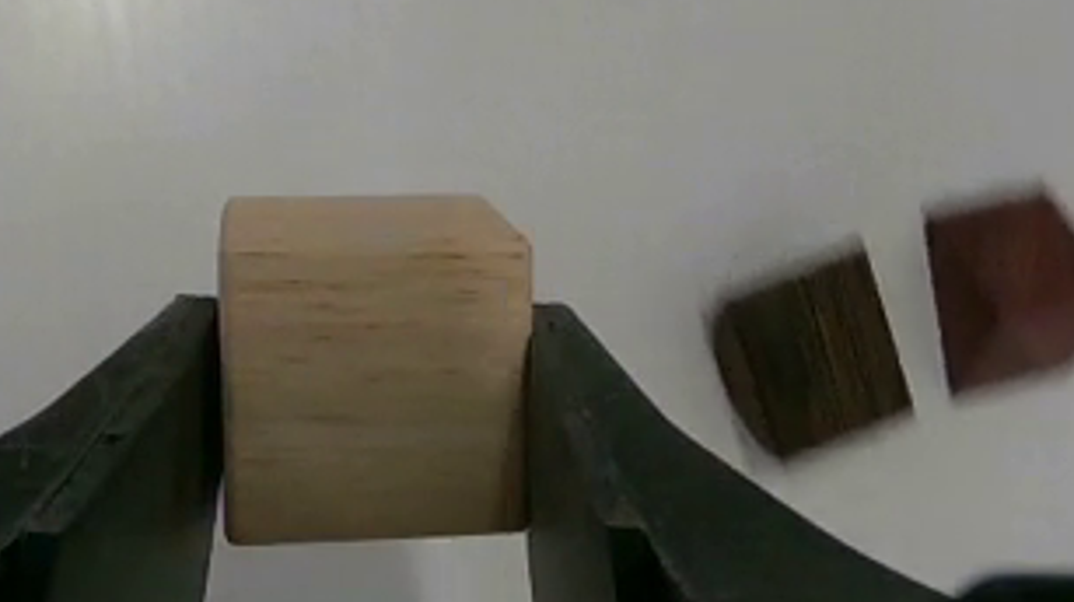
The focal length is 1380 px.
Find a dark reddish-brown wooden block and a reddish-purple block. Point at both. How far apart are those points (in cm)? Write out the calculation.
Dark reddish-brown wooden block: at (802, 344), depth: about 25.9 cm
Reddish-purple block: at (1019, 288), depth: about 27.4 cm
Difference in the image plane: about 4.9 cm
Depth difference = 27.4 - 25.9 = 1.5 cm
Straight-line distance = sqrt(difference in the image plane^2 + depth difference^2) = sqrt(4.9^2 + 1.5^2) = 5.1 cm
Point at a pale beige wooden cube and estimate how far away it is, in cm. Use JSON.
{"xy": [376, 316], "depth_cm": 12.7}
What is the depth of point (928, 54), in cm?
28.2
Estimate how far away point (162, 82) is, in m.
0.248
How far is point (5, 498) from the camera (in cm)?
9.0
